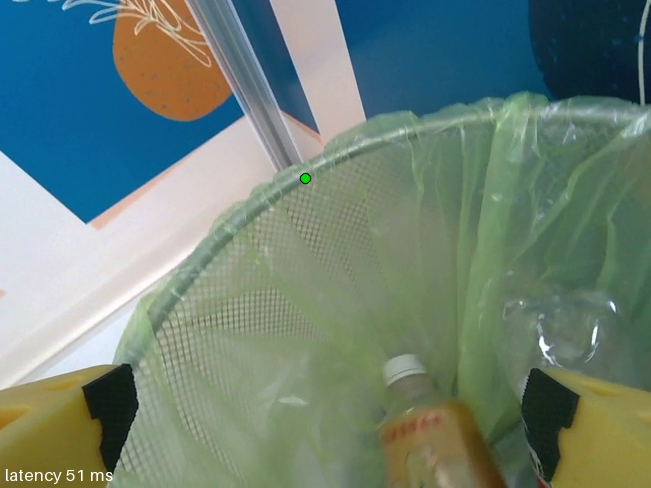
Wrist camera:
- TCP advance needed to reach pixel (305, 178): 4 inches.
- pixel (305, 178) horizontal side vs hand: Left.
